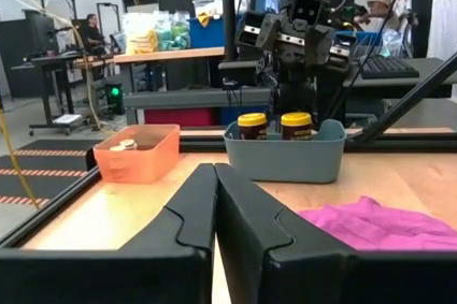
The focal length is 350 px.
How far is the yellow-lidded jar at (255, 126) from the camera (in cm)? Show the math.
Physical size ≈ 5.0 cm
Opposite edges: (238, 126), (267, 126)
Size in the image = 267 - 238 = 29 px
Distance from the camera = focal length × physical size / size in the image = 350 × 5.0 / 29 = 60.3 cm
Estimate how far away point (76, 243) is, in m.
0.470
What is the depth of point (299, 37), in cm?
56.9
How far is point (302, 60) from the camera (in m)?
0.581
